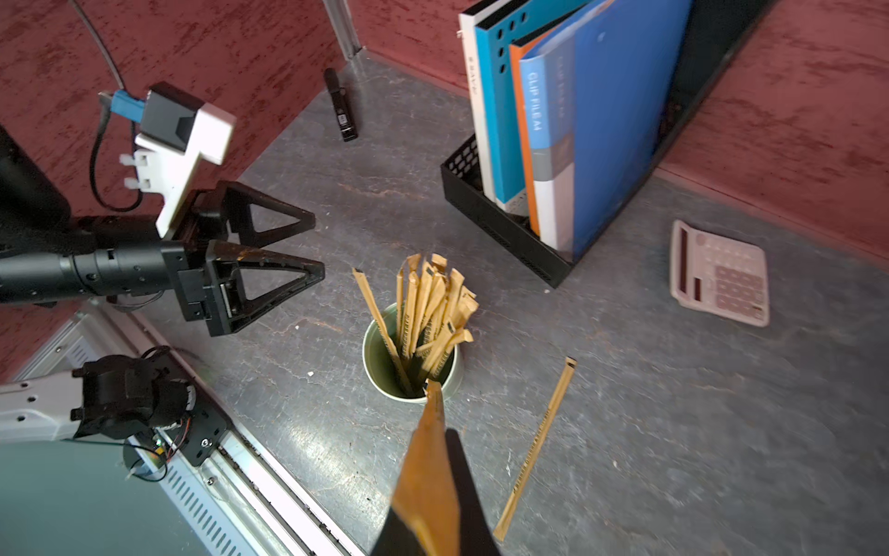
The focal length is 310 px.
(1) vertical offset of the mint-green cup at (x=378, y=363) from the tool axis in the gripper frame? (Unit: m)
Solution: It's 0.168m down.
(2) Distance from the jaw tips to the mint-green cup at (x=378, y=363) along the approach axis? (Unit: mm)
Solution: Approx. 223mm.
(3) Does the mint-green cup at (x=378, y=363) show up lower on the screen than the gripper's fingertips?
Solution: No.
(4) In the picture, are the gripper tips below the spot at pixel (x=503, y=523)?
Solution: No.
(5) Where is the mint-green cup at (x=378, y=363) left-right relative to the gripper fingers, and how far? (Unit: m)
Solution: Best guess: 0.075m to the left.
